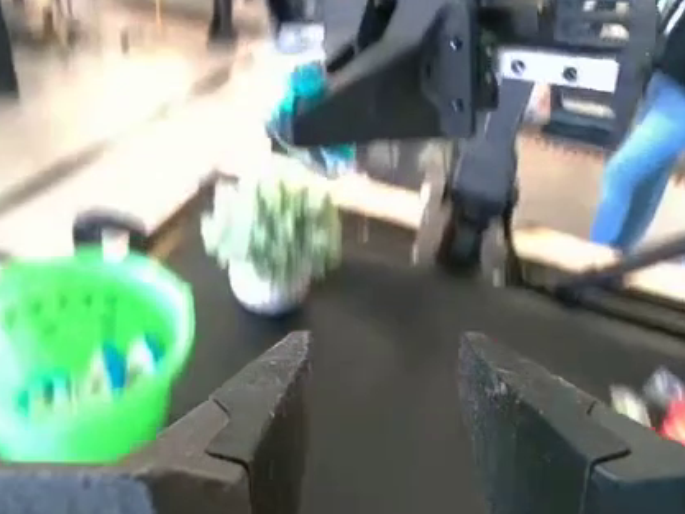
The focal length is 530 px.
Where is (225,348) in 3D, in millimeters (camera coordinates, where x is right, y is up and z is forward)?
(-120, -95, 546)

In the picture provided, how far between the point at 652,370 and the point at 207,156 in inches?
98.49

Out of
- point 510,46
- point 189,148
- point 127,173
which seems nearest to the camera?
point 510,46

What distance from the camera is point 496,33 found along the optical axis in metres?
0.213

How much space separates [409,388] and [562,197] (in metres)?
2.723

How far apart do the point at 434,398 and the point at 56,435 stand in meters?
0.341

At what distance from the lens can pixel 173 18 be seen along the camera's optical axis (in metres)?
4.659

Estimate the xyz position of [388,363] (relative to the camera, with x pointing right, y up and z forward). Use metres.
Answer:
(0.048, -0.113, 0.560)

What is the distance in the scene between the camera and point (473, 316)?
642mm

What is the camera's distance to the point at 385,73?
21.1 centimetres

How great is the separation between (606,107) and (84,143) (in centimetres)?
292.5

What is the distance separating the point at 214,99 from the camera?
3406mm

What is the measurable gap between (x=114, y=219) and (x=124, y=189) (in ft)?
6.352

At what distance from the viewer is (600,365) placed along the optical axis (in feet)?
1.980

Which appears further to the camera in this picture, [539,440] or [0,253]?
[0,253]

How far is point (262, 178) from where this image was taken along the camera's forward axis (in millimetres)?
560

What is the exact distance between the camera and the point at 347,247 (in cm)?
72.1

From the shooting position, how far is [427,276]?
2.278 ft

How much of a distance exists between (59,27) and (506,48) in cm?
435.8

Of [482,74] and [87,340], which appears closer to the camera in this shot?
[482,74]

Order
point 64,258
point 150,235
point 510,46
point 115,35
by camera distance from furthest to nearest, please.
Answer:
point 115,35 → point 150,235 → point 64,258 → point 510,46

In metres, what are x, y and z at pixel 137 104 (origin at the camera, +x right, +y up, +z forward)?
(-1.218, 0.905, 3.163)

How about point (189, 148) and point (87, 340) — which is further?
point (189, 148)
